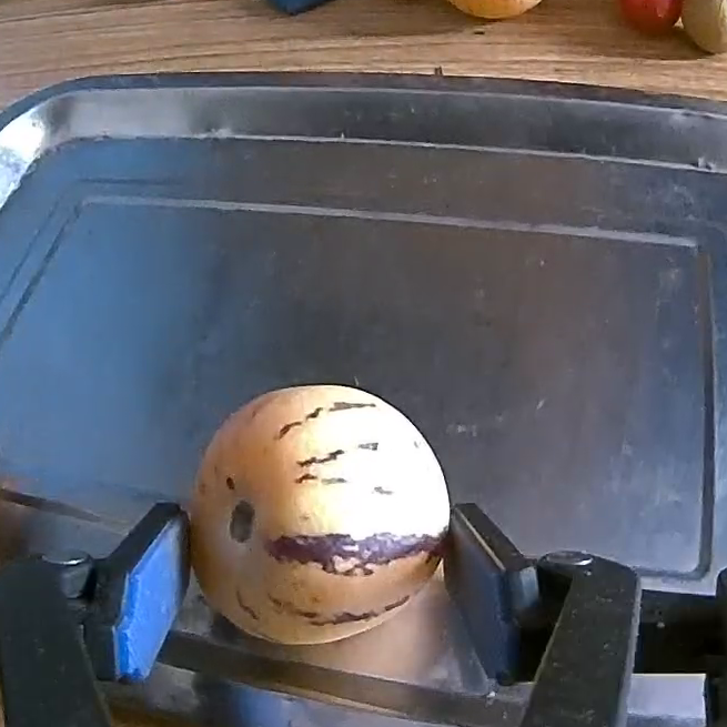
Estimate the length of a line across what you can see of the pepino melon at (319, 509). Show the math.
Actual span ≈ 4.1 cm
Opposite edges: (306, 385), (333, 642)
Span in the image = √((333 - 306)² + (642 - 385)²) = 258 px
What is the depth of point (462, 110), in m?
0.26
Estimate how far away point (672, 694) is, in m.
0.13
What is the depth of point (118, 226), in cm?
26.5
